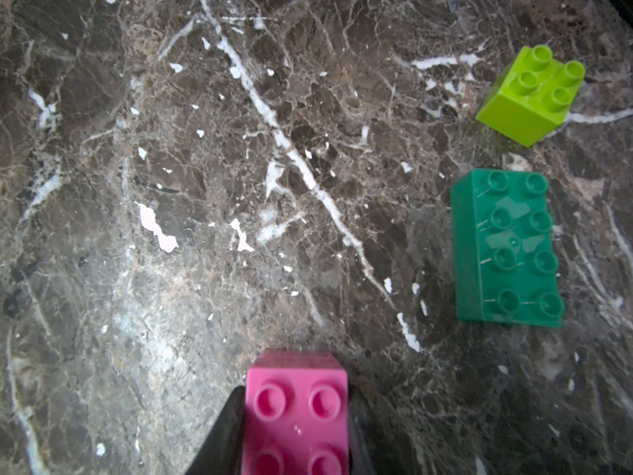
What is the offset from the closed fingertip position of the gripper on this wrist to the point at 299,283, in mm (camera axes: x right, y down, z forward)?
(-1, -32, 37)

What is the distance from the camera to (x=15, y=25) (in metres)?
0.15

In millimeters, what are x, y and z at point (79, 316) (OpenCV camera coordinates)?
(-116, 36, 118)

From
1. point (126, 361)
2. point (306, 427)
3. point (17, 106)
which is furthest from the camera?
point (17, 106)

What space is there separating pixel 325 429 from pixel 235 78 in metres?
0.17

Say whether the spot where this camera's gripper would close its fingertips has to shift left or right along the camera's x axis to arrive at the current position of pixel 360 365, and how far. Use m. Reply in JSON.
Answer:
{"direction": "right", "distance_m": 0.028}

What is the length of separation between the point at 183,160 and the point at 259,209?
50mm

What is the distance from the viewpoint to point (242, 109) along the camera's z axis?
0.15 m

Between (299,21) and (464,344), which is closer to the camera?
(464,344)

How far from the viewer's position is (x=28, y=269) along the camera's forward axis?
12.2 centimetres

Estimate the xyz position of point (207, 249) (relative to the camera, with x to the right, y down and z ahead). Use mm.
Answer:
(-56, 6, 131)

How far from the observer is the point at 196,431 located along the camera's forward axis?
0.366 ft

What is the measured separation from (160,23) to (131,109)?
58 millimetres

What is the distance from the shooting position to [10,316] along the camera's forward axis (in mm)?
116

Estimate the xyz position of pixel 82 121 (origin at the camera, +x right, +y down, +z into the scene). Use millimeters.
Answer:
(-135, -62, 142)

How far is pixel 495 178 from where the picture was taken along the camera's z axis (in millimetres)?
129

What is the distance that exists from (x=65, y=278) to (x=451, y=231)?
0.20 meters

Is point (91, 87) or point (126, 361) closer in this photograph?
point (126, 361)

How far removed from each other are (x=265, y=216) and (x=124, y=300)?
79 mm

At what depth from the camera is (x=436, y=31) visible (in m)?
0.17

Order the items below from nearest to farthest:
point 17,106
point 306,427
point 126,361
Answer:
1. point 306,427
2. point 126,361
3. point 17,106

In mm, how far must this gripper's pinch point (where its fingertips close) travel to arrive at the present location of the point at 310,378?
18

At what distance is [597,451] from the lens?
0.12 metres

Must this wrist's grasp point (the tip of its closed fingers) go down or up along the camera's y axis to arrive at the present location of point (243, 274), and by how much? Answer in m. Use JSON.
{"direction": "up", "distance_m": 0.036}

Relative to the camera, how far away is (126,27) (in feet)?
0.52

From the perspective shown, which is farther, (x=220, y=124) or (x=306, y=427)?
(x=220, y=124)

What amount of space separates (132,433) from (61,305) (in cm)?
6.7
